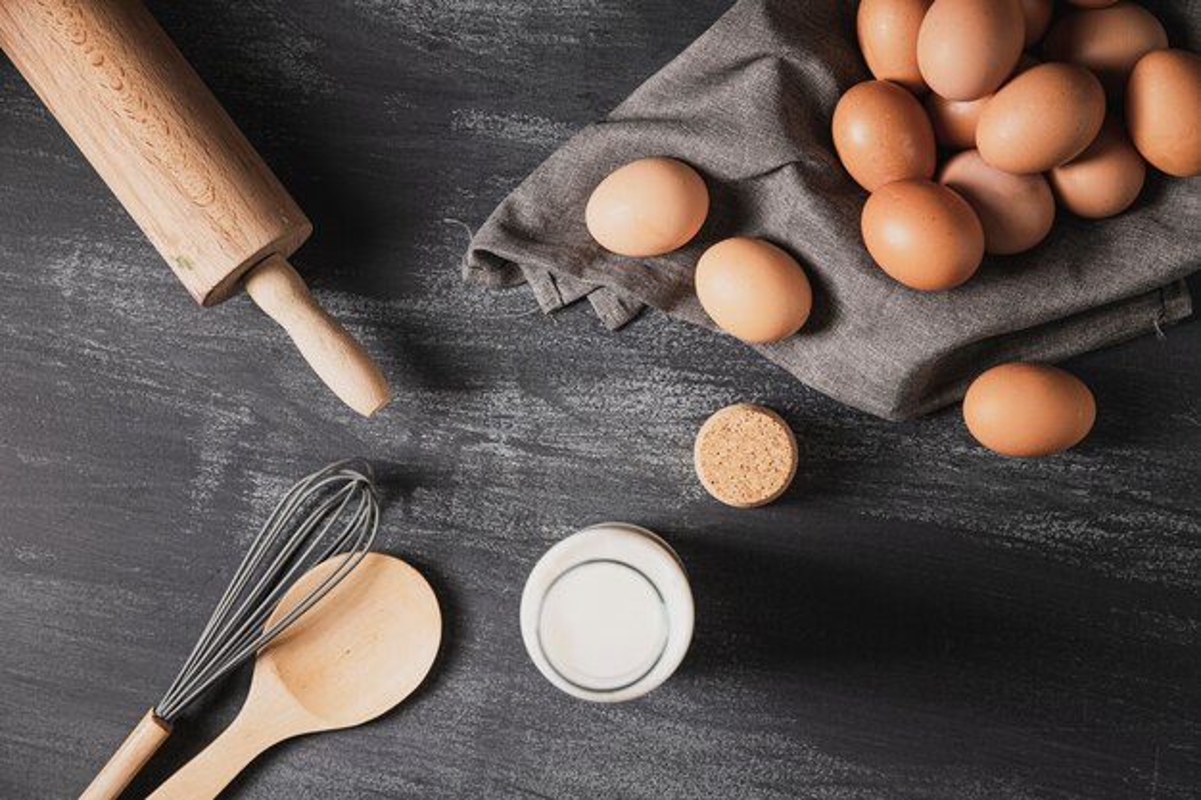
Input: Find the depth of the whisk wire loop seen at x=277, y=568. I need it in inches.
Output: 33.2 in
Input: How far is the glass of milk seen at x=609, y=612 from where the picture was taken in inches?
Output: 30.7 in
Input: Distance of the glass of milk seen at x=609, y=612 relative to the brown egg seen at x=1029, y=409 in inches?
Output: 7.6 in
Input: Is the brown egg seen at x=1029, y=409 less than 40 in out from the lens? (Y/N)
Output: Y
